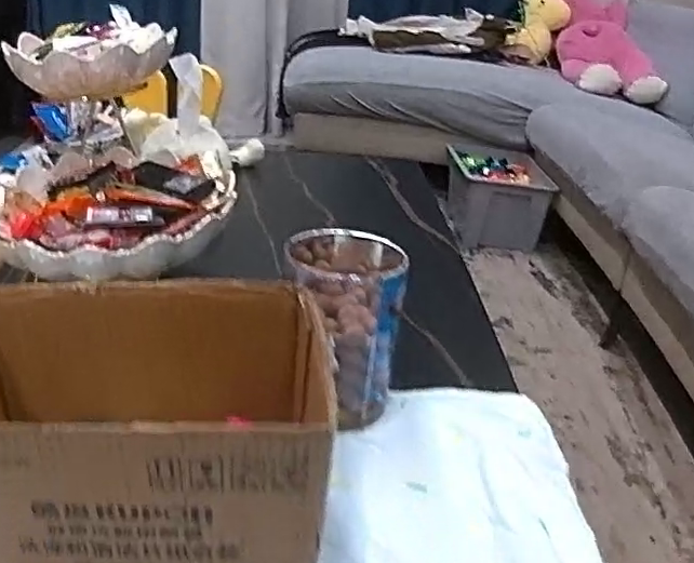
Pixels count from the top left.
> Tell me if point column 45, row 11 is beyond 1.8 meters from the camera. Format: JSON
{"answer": true}
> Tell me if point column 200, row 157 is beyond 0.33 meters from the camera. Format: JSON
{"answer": true}
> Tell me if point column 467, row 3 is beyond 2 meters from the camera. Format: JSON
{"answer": true}
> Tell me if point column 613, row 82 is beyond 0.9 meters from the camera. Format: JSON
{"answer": true}
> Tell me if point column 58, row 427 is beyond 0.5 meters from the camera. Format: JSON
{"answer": false}
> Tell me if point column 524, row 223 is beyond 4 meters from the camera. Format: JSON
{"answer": false}
